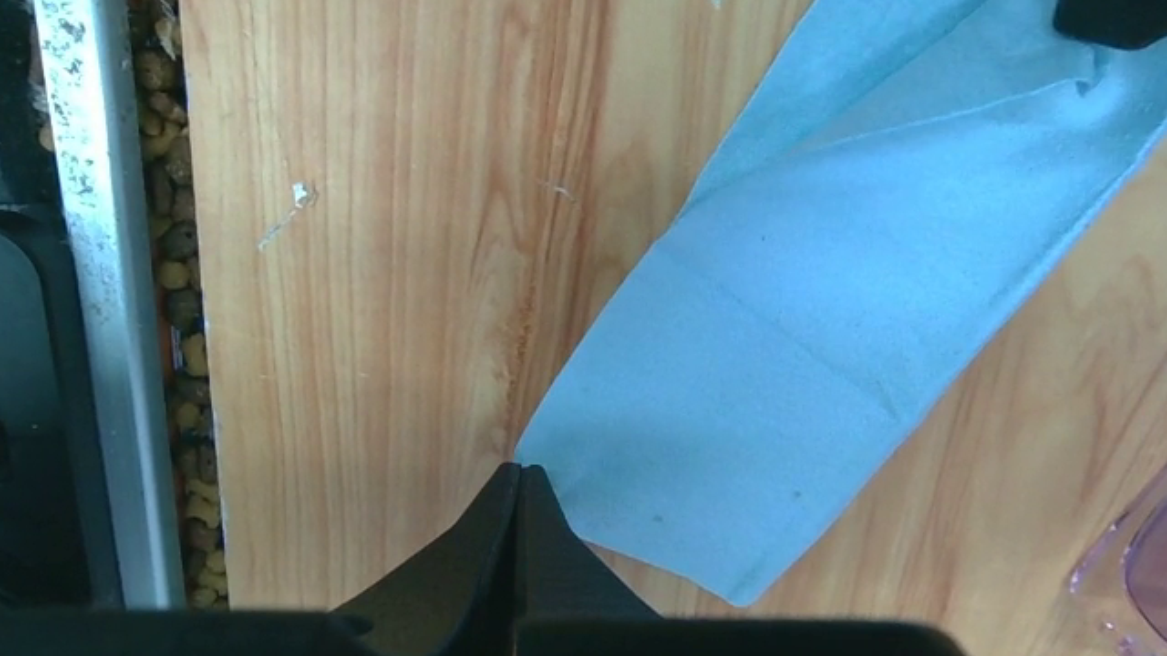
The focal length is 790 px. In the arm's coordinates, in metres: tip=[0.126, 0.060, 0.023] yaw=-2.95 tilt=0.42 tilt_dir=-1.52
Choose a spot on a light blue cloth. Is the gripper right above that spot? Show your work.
Light blue cloth: pixel (941, 132)
Where the gripper would land: (518, 449)
Offset right in the picture ≈ 0.071 m
Offset up in the picture ≈ 0.064 m
Picture right, in the arm's axes = (cos(yaw), sin(yaw)) = (cos(-2.95), sin(-2.95)) = (-0.982, -0.190)
Picture up, in the arm's axes = (-sin(yaw), cos(yaw)) = (0.190, -0.982)
Move = offset right × picture right + offset up × picture up = 0.071 × (-0.982, -0.190) + 0.064 × (0.190, -0.982) = (-0.058, -0.076) m
New position = tip + move = (0.126, 0.060) + (-0.058, -0.076) = (0.068, -0.016) m
Distance to move = √((-0.058)² + (-0.076)²) = 0.096 m
Lined up (within 0.02 m)? 0.096 ≥ 0.02, so no
